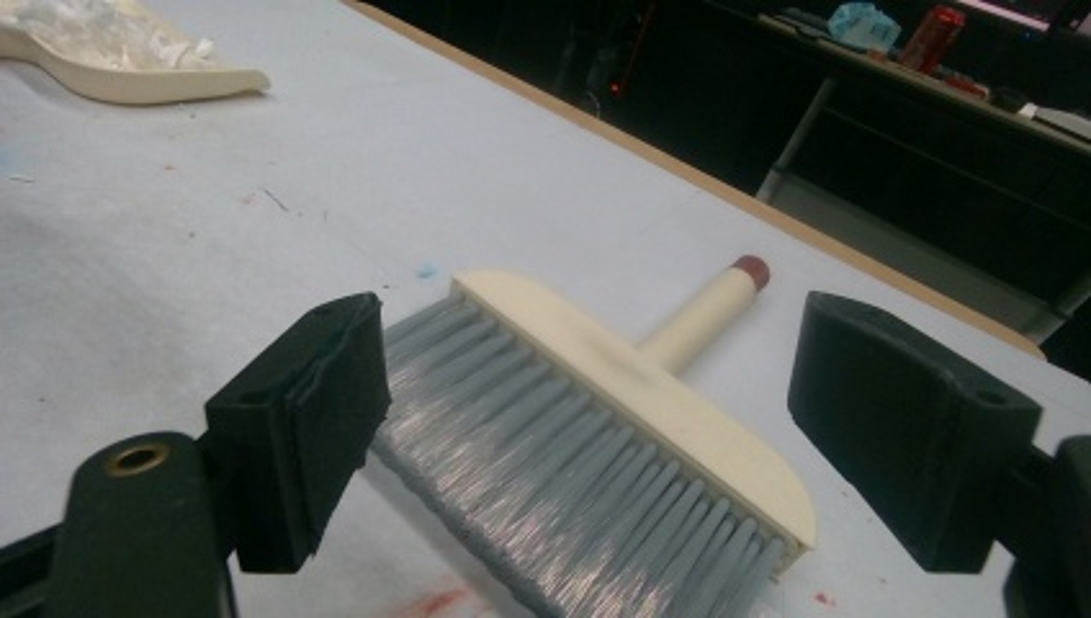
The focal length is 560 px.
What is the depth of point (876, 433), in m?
0.080
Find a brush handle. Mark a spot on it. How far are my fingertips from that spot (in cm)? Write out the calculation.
Where the fingertips would meet: at (588, 341), depth ≈ 11.2 cm
Brush handle: at (680, 341), depth ≈ 24.9 cm
Ahead = object depth − fingertip depth = 24.9 − 11.2 = 13.7 cm
Right of the fingertips ≈ 5.2 cm
Down from the fingertips ≈ 0.8 cm
Straight-line distance = √(ahead² + right² + down²) = √(13.7² + 5.2² + 0.8²) = 14.7 cm
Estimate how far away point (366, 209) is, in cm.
29.0
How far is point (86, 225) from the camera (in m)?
0.223
